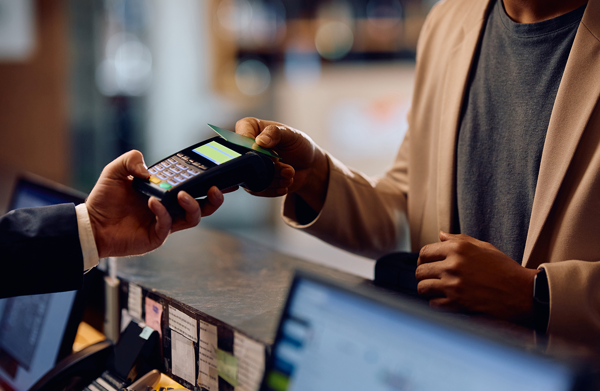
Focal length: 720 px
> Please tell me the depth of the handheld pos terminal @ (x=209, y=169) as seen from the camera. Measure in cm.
roughly 76.9 centimeters
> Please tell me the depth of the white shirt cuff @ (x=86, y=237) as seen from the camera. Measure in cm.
roughly 77.1 centimeters
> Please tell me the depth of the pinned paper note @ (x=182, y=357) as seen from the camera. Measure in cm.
roughly 77.8 centimeters
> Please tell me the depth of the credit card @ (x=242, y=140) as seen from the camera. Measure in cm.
roughly 82.8 centimeters
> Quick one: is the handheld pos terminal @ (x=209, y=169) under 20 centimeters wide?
yep
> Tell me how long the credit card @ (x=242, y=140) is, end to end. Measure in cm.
roughly 9.3 centimeters
